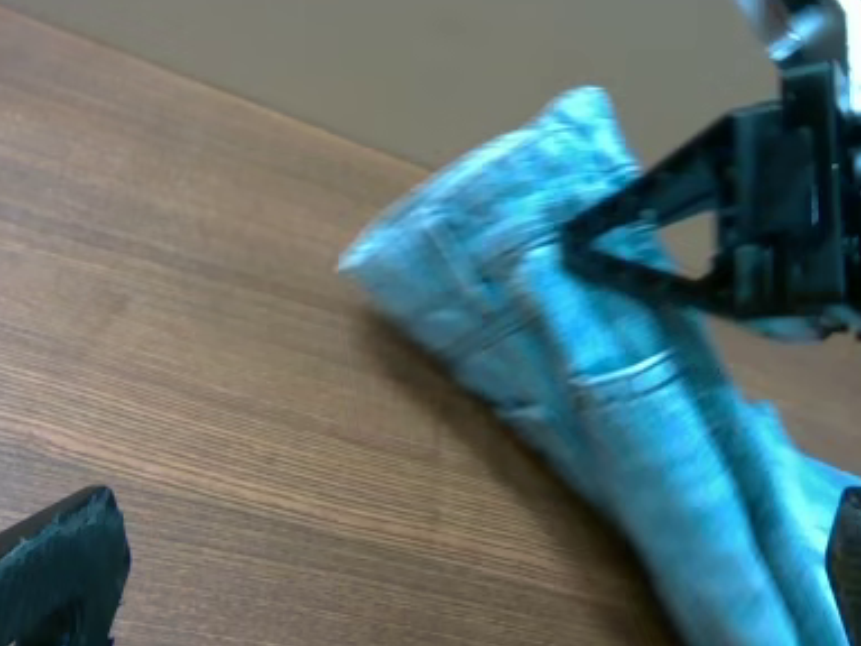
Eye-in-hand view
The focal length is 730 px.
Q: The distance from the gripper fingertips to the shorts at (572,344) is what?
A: 17.9 cm
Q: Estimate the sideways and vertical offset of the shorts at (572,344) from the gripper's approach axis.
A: right 3.4 cm, then down 7.2 cm
